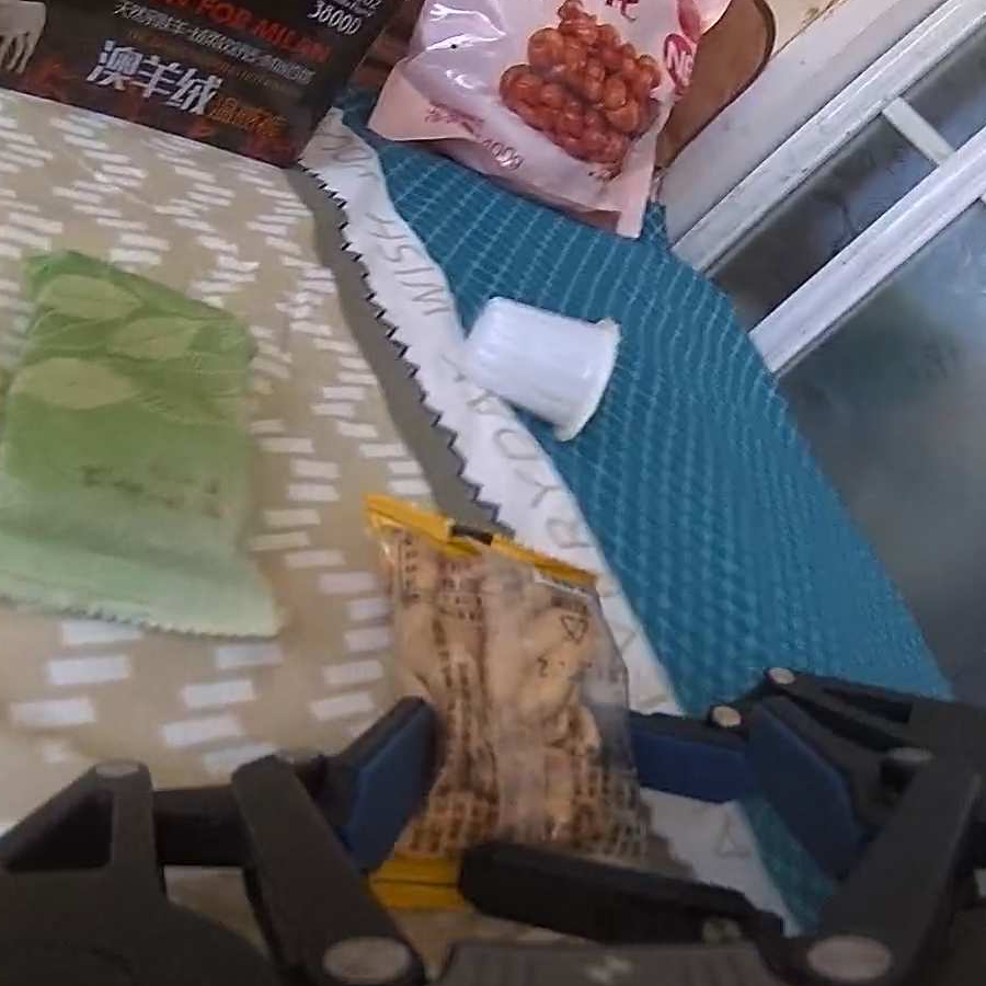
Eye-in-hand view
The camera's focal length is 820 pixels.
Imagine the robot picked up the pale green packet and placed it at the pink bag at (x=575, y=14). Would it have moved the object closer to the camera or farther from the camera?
Farther.
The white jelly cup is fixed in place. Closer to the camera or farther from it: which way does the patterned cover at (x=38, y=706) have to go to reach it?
Farther.
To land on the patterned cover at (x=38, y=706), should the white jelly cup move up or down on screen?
Down.
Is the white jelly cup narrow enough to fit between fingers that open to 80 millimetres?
Yep.
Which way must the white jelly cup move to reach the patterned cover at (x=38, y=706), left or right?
Left.
